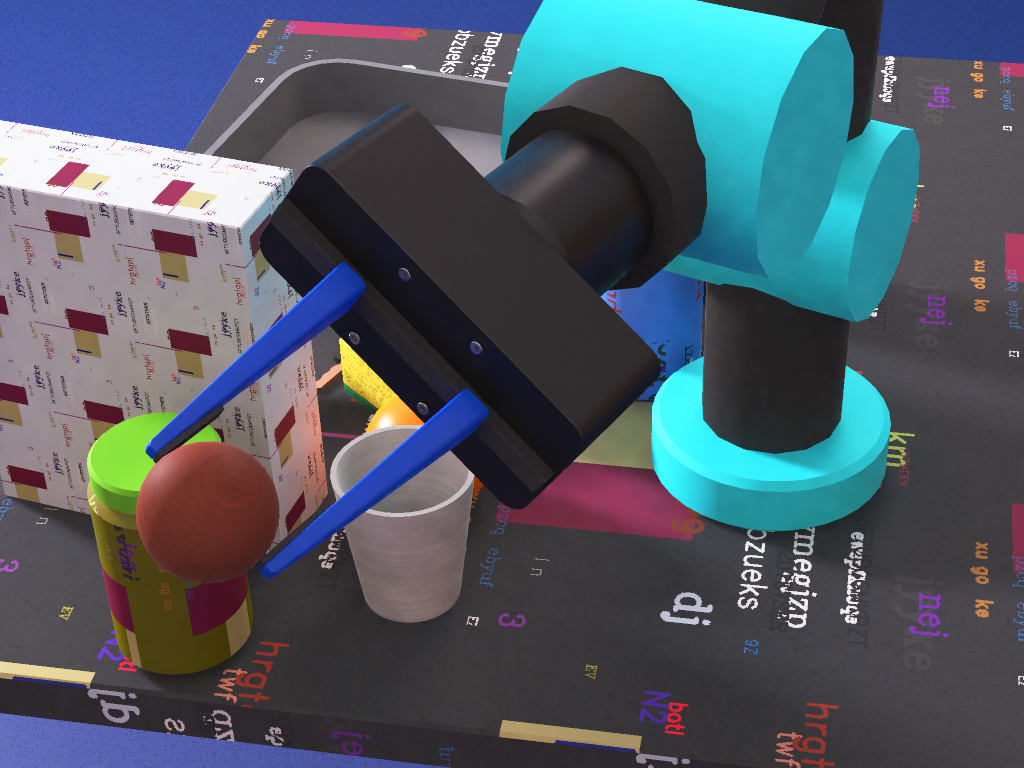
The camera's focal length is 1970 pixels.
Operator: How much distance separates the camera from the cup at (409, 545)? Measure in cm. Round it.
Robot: 97 cm, roughly.
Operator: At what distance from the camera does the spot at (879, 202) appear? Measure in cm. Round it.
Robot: About 97 cm from the camera.
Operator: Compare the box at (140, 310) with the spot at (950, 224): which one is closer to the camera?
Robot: The box at (140, 310).
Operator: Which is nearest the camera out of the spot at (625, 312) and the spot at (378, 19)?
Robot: The spot at (625, 312) is nearer the lens.
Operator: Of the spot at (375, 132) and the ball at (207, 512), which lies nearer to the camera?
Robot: It's the ball at (207, 512).
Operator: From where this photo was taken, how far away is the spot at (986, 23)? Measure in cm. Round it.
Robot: Looks like 293 cm.
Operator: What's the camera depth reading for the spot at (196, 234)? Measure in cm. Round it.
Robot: It's about 94 cm away.
